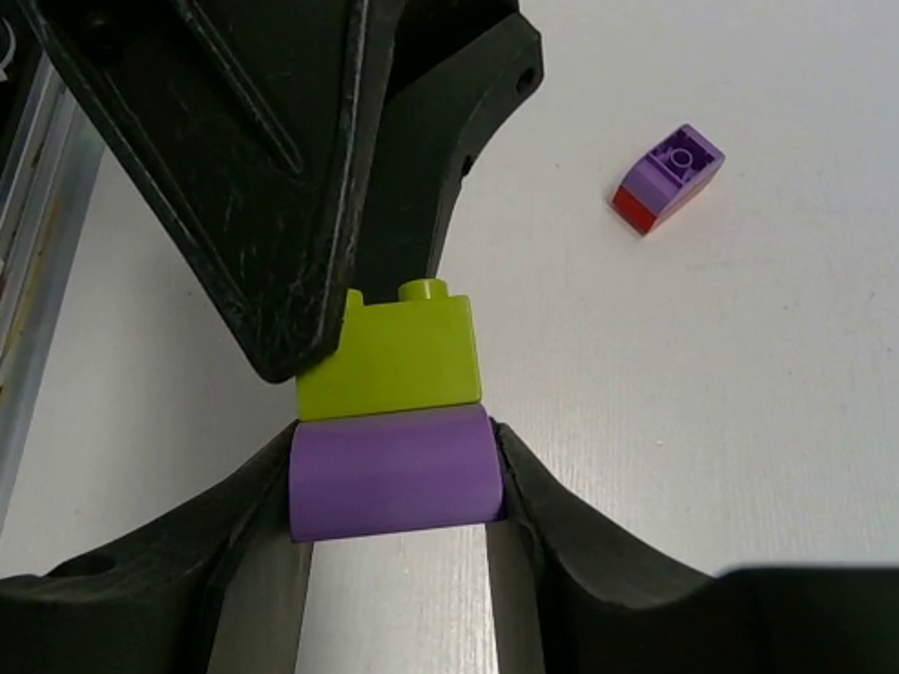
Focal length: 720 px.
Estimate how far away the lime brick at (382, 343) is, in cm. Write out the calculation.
True span ≈ 1.9 cm
Edges: (378, 305), (391, 410)
Span in pixels = √((391 − 378)² + (410 − 305)²) = 106 px
Distance = focal length × true span ÷ span in pixels = 720 × 1.9 ÷ 106 = 12.9 cm
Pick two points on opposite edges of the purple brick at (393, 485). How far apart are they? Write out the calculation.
True span ≈ 2.0 cm
Edges: (386, 413), (399, 531)
Span in pixels = √((399 − 386)² + (531 − 413)²) = 119 px
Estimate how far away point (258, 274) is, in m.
0.119
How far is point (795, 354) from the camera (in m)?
0.432
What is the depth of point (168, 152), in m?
0.126
